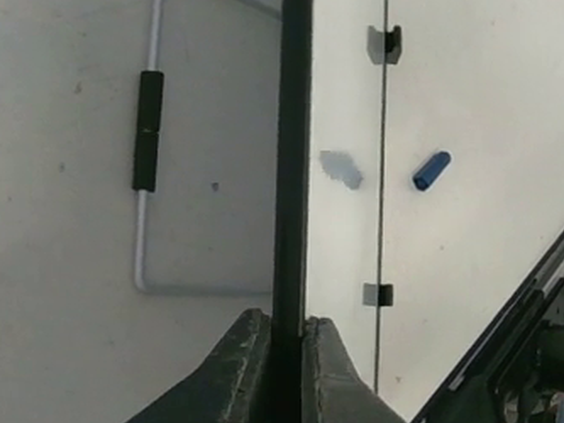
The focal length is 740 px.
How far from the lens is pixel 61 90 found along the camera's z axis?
0.303 m

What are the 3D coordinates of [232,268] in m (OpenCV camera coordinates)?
(-0.025, 0.029, 0.374)

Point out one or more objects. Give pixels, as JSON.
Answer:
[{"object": "whiteboard", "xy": [293, 87]}]

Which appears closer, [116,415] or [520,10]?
[116,415]

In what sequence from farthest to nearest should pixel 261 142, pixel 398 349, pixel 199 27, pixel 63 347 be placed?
pixel 398 349 > pixel 261 142 > pixel 199 27 > pixel 63 347

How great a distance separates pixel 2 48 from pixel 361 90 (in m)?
0.233

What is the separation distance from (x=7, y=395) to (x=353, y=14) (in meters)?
0.296

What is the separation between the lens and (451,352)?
0.554 meters

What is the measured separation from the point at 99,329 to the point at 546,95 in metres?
0.528

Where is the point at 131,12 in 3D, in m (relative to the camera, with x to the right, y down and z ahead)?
(-0.066, -0.087, 0.330)

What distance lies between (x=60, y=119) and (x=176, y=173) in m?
0.065

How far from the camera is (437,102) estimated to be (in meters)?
0.535

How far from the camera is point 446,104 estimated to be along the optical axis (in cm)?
54.7

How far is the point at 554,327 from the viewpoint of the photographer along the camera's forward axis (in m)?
0.671

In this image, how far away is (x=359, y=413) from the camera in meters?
0.091

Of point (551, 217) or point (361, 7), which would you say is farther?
point (551, 217)

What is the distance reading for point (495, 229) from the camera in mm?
613

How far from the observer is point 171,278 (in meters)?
0.345
